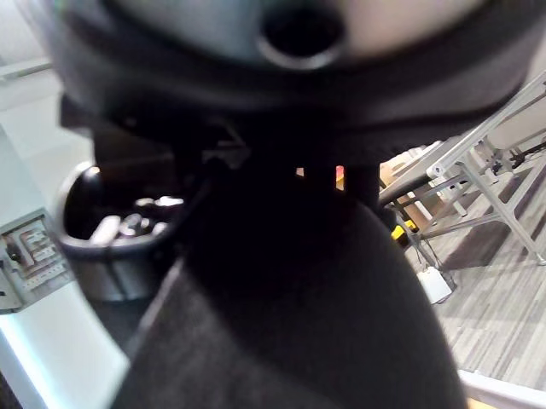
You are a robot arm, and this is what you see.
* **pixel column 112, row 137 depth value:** 6.2 cm
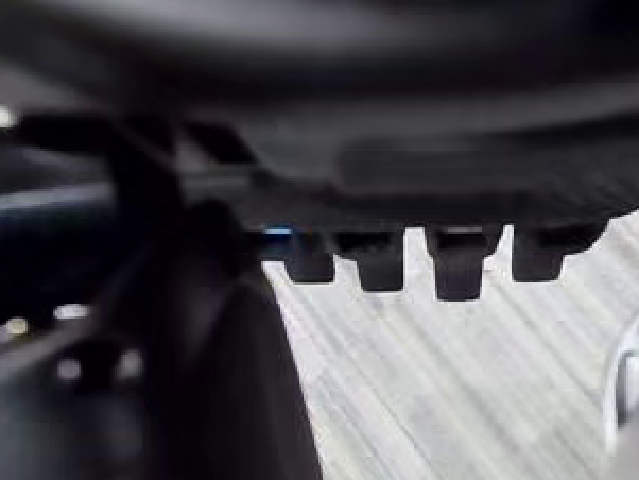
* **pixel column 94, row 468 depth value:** 4.7 cm
